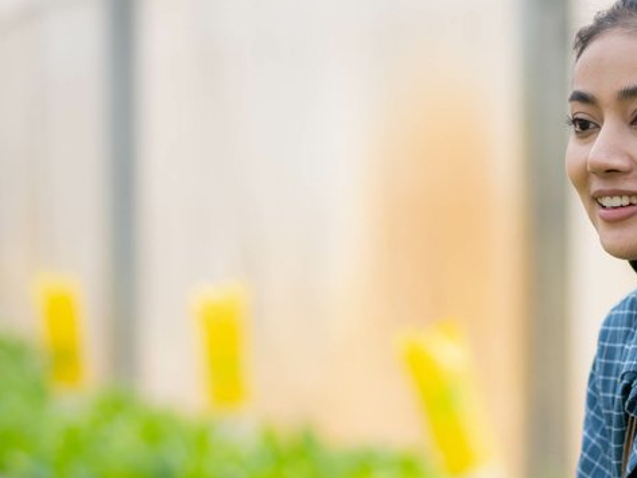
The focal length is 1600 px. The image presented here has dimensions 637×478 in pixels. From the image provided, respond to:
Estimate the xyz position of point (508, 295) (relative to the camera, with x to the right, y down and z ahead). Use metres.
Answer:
(0.64, 0.19, 5.39)

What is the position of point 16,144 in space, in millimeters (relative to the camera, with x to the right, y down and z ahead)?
(-1829, -572, 9715)

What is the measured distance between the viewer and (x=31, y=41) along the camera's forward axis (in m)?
9.24

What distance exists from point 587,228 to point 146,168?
3.38m

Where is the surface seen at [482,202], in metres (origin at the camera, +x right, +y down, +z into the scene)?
(0.56, -0.13, 5.49)

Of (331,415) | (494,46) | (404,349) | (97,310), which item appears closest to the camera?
(404,349)

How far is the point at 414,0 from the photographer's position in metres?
5.71

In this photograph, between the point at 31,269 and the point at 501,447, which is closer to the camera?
the point at 501,447

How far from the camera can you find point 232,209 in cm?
716

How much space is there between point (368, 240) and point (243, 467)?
4.72 ft

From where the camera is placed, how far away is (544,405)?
17.1ft

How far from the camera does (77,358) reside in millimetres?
7529

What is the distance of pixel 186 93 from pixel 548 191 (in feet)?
8.95

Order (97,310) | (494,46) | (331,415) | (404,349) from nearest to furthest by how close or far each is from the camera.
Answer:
(404,349)
(494,46)
(331,415)
(97,310)

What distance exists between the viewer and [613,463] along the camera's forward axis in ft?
5.68

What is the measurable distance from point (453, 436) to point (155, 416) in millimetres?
2233

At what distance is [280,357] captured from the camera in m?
6.87

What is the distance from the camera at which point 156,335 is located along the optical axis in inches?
311

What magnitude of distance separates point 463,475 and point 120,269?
3.97 meters

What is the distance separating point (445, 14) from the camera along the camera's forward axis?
556cm

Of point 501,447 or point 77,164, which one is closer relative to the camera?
point 501,447

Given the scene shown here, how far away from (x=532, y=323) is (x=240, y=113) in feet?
7.30

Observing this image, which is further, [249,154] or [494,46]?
[249,154]
